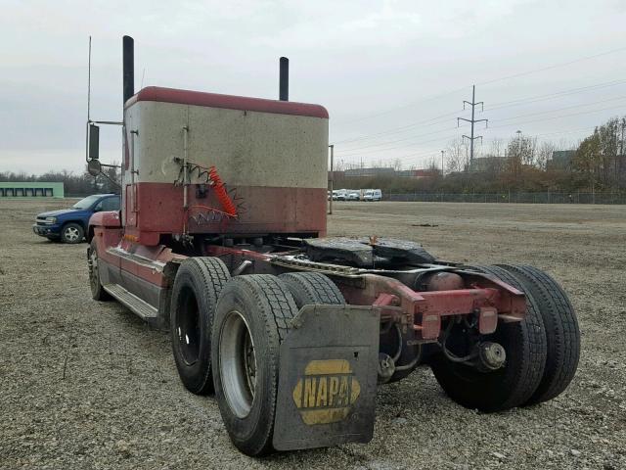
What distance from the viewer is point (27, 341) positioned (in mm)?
6289

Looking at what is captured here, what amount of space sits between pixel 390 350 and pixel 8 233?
23215 mm

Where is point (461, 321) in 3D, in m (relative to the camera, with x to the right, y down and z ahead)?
(0.99, 0.58, 4.04)

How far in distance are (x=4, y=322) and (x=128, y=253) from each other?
1750 millimetres

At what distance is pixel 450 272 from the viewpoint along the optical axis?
4.10m

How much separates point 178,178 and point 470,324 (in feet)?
11.6

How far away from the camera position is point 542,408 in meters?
4.41

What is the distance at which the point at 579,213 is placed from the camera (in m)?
38.6

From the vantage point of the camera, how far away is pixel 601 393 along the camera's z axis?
4797 millimetres

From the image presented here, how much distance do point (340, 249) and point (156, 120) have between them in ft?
8.86

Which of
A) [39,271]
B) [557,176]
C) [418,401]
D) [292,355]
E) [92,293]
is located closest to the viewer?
[292,355]

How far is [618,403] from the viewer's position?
4551 mm

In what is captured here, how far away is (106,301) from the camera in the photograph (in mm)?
8758

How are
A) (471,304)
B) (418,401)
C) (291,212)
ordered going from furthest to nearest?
(291,212) > (418,401) > (471,304)

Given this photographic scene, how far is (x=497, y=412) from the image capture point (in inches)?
169

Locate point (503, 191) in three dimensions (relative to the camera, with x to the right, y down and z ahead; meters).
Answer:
(25.05, -5.73, 79.50)

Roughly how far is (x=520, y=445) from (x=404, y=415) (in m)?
0.81

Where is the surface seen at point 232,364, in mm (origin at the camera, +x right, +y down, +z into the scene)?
(-527, 847, 3945)

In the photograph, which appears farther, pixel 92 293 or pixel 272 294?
pixel 92 293

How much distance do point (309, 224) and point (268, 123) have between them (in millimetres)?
1233

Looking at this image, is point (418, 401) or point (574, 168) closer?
point (418, 401)

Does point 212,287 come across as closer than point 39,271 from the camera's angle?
Yes

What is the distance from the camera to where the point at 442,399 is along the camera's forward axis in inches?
182
